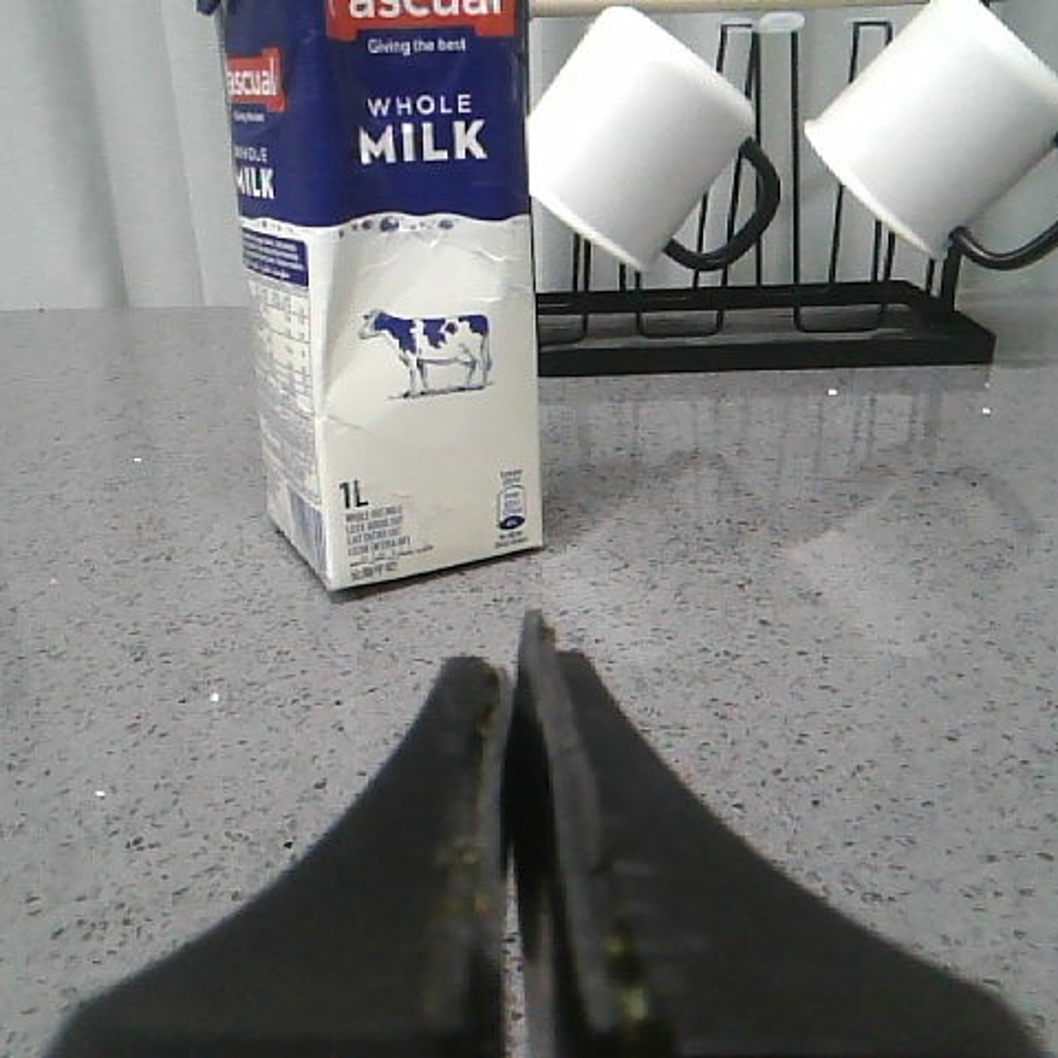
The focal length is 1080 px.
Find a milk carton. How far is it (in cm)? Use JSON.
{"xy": [378, 109], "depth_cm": 29.0}
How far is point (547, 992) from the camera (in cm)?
8.6
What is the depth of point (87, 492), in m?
0.428
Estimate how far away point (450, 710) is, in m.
0.106
